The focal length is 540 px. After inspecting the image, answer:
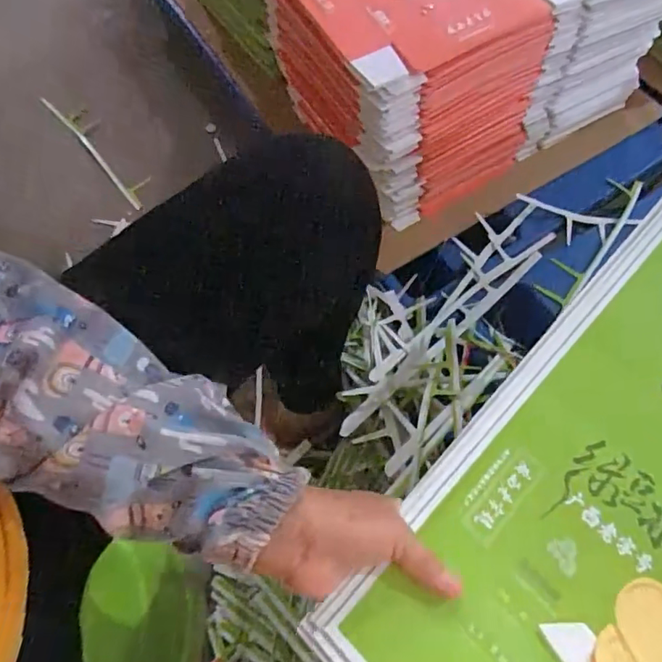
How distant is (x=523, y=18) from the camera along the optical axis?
50.6cm

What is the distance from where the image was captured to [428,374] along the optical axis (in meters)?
0.608

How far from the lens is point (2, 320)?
1.092ft

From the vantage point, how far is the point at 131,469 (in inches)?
12.73

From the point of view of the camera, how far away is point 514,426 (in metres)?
0.406

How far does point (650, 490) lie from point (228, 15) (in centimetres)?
91.6

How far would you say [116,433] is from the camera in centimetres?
32.5

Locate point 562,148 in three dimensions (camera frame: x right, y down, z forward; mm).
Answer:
(354, -279, 774)

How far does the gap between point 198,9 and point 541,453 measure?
971 millimetres

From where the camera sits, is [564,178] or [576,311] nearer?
[576,311]

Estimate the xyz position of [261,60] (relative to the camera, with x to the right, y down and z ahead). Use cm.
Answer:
(-12.2, -47.8, 92.4)

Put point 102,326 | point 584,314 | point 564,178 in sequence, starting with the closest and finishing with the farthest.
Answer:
point 102,326 < point 584,314 < point 564,178

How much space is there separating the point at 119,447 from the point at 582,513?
31.0cm

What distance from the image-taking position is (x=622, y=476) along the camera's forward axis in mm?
389

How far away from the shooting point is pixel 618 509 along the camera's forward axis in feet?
1.254

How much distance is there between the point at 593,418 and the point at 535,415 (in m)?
0.045

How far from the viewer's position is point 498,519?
1.259ft

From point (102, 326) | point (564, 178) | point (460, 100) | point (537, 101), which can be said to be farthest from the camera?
point (564, 178)

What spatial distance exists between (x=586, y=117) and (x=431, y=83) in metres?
0.365

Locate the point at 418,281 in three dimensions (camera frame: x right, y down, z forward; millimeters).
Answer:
(118, -67, 707)

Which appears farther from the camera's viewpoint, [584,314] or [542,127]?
[542,127]

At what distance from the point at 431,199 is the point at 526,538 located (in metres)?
0.478

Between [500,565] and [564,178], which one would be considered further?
[564,178]
